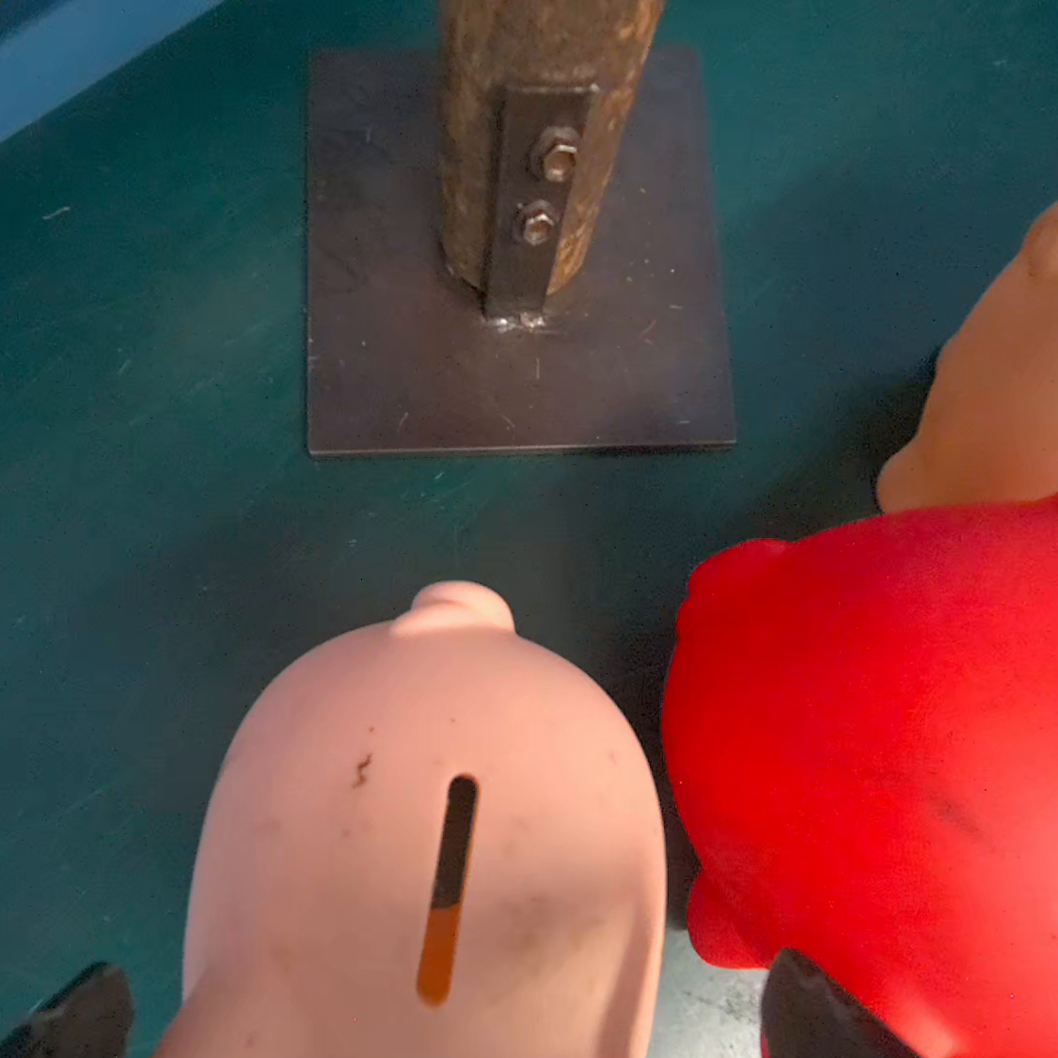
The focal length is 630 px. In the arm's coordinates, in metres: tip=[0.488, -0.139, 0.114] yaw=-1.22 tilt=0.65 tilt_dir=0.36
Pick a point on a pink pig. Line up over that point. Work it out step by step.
Pink pig: at (326, 878)
Going straight down, the gripper lands at: (442, 820)
Offset right in the picture ≈ -0.017 m
Offset up in the picture ≈ 0.008 m (measured in the arm's xy plane; from this camera angle, the point appears below the landing spot)
Picture right, in the arm's axes = (cos(yaw), sin(yaw)) = (cos(-1.22), sin(-1.22)) = (0.344, -0.939)
Picture up, in the arm's axes = (-sin(yaw), cos(yaw)) = (0.939, 0.344)
Move = offset right * picture right + offset up * picture up = -0.017 * (0.344, -0.939) + 0.008 * (0.939, 0.344) = (0.002, 0.019) m
Target = tip + move = (0.488, -0.139) + (0.002, 0.019) = (0.490, -0.120) m
Length of the move = sqrt(0.002^2 + 0.019^2) = 0.019 m
Lined up before moving (within 0.02 m)? 0.019 < 0.02, so yes
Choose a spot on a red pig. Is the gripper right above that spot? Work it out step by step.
Red pig: at (961, 782)
Going straight down, the gripper lands at: (442, 820)
Offset right in the picture ≈ 0.089 m
Offset up in the picture ≈ 0.020 m
Picture right, in the arm's axes = (cos(yaw), sin(yaw)) = (cos(-1.22), sin(-1.22)) = (0.344, -0.939)
Picture up, in the arm's axes = (-sin(yaw), cos(yaw)) = (0.939, 0.344)
Move = offset right * picture right + offset up * picture up = 0.089 * (0.344, -0.939) + 0.020 * (0.939, 0.344) = (0.049, -0.077) m
Target = tip + move = (0.488, -0.139) + (0.049, -0.077) = (0.537, -0.216) m
Length of the move = sqrt(0.049^2 + (-0.077)^2) = 0.091 m
Lined up (within 0.02 m)? 0.091 >= 0.02, so no
